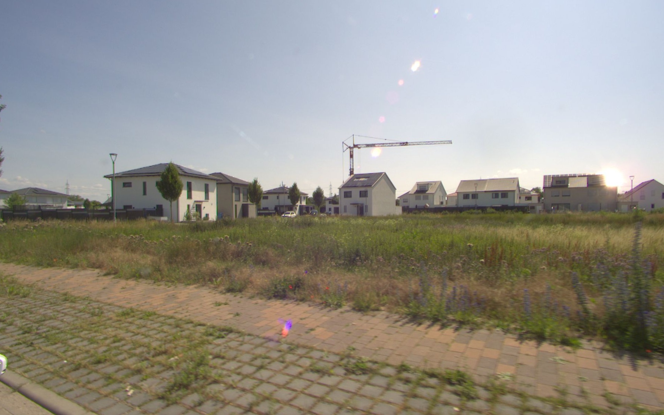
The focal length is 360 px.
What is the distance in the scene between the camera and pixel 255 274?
682cm

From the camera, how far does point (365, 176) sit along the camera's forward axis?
259 ft

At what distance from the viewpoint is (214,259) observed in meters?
9.21

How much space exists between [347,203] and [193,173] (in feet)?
112

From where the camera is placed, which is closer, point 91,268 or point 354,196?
point 91,268

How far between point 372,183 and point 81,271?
66774 mm

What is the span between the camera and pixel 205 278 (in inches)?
284

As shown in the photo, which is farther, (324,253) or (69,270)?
(69,270)

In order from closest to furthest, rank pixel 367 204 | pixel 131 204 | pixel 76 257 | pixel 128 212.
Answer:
1. pixel 76 257
2. pixel 128 212
3. pixel 131 204
4. pixel 367 204

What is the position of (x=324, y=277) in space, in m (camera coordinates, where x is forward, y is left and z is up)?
(6.35, 0.13, -1.18)

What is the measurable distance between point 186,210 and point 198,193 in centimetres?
369

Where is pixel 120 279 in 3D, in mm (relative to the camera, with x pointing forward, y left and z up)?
(7909, 4636, -1514)

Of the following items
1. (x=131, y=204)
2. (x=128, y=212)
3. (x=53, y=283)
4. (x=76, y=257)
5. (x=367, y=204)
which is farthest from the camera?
(x=367, y=204)

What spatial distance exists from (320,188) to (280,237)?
215ft

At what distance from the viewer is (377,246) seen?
1407 centimetres

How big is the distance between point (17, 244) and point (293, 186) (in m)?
52.5

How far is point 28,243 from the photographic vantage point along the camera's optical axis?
12266 mm

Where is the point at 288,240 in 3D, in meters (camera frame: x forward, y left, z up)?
(15.85, 1.93, -1.38)

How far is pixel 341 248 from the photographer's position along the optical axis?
13237 mm

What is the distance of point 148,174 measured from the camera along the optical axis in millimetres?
47822

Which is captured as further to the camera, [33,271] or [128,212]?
[128,212]

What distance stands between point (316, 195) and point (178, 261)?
70905mm

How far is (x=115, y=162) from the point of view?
26.0 metres
